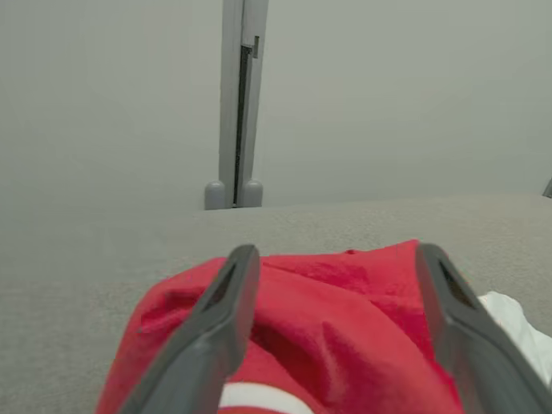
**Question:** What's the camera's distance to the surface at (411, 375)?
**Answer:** 18.3 cm

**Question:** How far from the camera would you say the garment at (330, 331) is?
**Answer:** 18.2 cm

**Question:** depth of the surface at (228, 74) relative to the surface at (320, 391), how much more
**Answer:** 48.8 cm

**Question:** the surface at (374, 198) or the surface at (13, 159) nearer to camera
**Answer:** the surface at (13, 159)

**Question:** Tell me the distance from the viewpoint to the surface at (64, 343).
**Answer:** 26.2 cm

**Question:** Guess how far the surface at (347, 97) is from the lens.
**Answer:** 73.7 cm

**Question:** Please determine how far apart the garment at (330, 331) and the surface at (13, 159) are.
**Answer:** 63.8 cm

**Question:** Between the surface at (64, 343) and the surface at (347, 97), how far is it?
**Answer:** 61.7 cm

